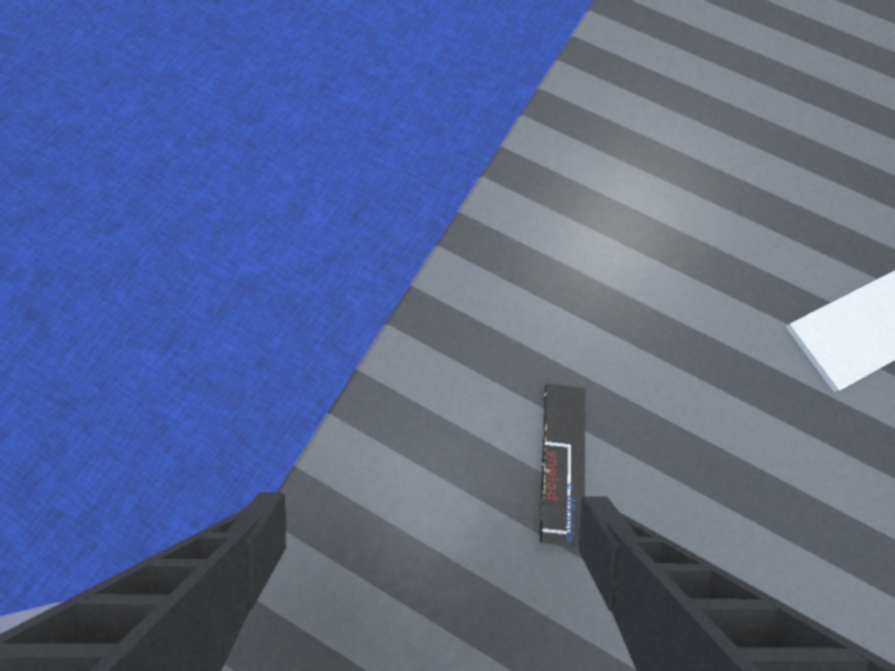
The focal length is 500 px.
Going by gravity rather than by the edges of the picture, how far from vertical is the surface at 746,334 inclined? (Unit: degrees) 90 degrees
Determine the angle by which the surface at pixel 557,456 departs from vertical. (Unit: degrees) 90 degrees
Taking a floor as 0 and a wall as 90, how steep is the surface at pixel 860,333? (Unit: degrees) 0 degrees
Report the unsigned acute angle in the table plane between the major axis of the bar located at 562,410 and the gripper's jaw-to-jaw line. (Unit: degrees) 85 degrees
